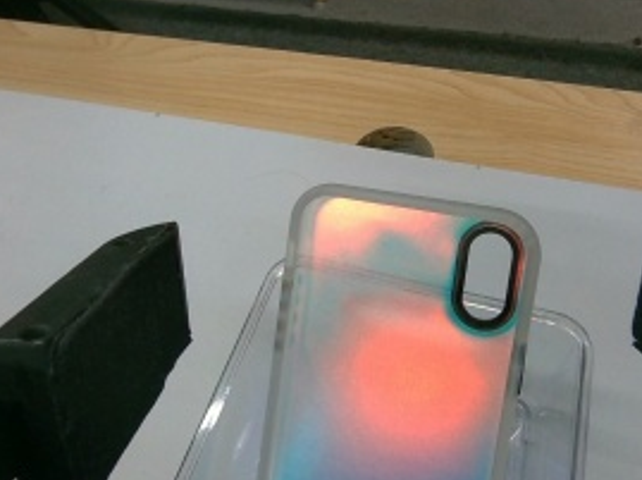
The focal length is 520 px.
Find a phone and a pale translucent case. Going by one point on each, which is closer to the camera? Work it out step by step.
Phone: pixel (397, 371), depth ≈ 14.9 cm
Pale translucent case: pixel (215, 476), depth ≈ 19.9 cm
Comparison: 14.9 < 19.9
Answer: phone
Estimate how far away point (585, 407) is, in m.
0.201
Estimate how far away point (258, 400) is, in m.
0.216
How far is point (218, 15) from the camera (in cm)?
146.8
